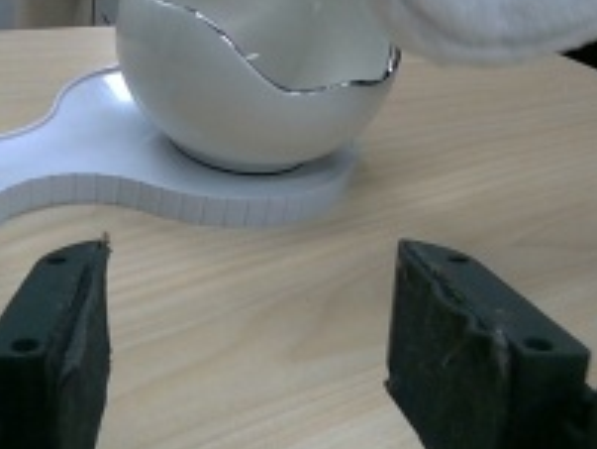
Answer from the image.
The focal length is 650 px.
Query: Tell me the distance from the camera to the surface at (72, 93). (in inches) Reply in plain English.
Result: About 13.8in from the camera.
Query: The surface at (144, 411) and the surface at (559, 361): which of them is farther from the lens? Reply in plain English.
Result: The more distant is the surface at (144, 411).
Query: Of the surface at (123, 278) and the surface at (7, 322), which one is farther from the camera? Reply in plain English.
Result: It's the surface at (123, 278).
Query: Which is at a greater distance from the camera, the surface at (506, 340) or the surface at (574, 283)? Reply in plain English.
Result: The farther one is the surface at (574, 283).
Query: Give the 3D distance separating the surface at (559, 361) and the surface at (7, 322). (in inches) Reply in plain English.
Result: approx 2.5in
